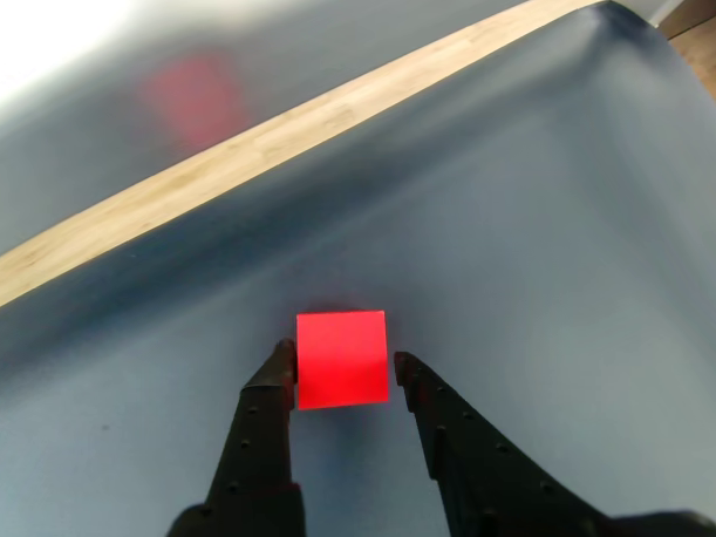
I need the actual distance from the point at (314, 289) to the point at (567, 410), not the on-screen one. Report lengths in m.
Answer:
~0.144 m
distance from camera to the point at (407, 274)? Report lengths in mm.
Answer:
Depth: 154 mm.
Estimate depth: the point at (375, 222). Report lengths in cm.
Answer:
I'd say 15.4 cm.
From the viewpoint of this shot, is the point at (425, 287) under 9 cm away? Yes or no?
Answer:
no
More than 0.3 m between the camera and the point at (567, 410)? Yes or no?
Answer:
no
